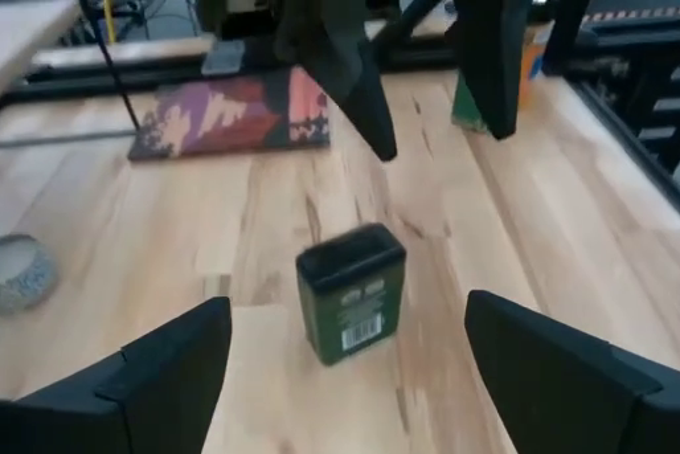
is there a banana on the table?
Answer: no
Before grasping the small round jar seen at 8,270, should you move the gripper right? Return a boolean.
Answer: False
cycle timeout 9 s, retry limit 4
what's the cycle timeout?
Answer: 9 s
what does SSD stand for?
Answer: solid-state drive
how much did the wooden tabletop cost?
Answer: can't tell from the photo
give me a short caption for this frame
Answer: Gripper camera view of a wooden workbench
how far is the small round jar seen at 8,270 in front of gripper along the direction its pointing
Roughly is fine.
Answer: 191 mm.
